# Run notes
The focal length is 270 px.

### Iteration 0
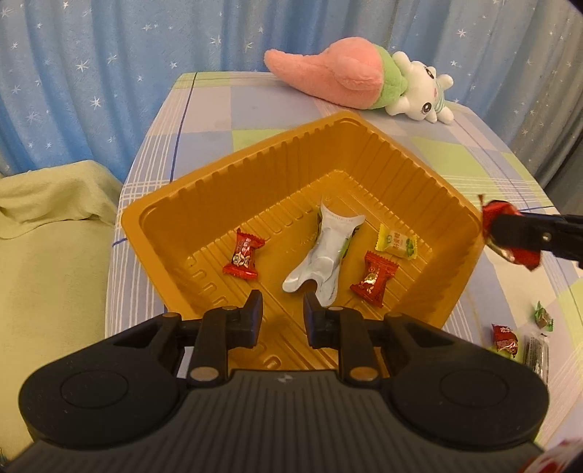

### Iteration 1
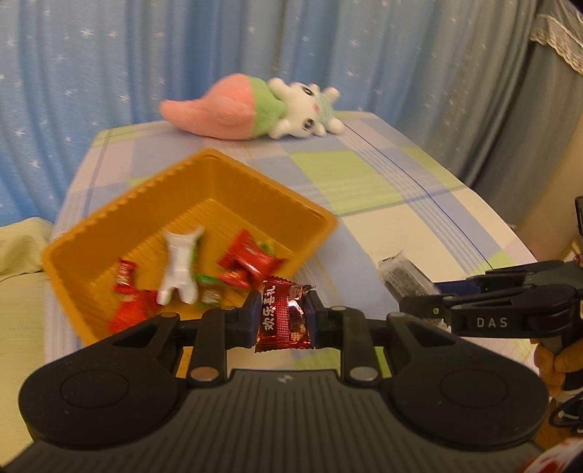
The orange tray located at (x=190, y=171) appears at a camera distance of 34 centimeters.
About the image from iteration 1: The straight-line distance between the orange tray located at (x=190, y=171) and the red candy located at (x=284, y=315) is 27 centimeters.
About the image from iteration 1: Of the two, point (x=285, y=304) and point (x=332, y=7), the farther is point (x=332, y=7).
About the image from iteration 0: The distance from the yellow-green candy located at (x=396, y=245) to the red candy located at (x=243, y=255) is 15 centimeters.
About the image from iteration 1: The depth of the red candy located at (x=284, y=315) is 14 centimeters.
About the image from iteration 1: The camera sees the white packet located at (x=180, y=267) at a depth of 27 centimeters.
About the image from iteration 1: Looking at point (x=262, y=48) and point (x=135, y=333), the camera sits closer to point (x=135, y=333).
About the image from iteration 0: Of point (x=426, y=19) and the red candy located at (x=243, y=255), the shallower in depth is the red candy located at (x=243, y=255).
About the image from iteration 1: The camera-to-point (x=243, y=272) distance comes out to 28 centimeters.
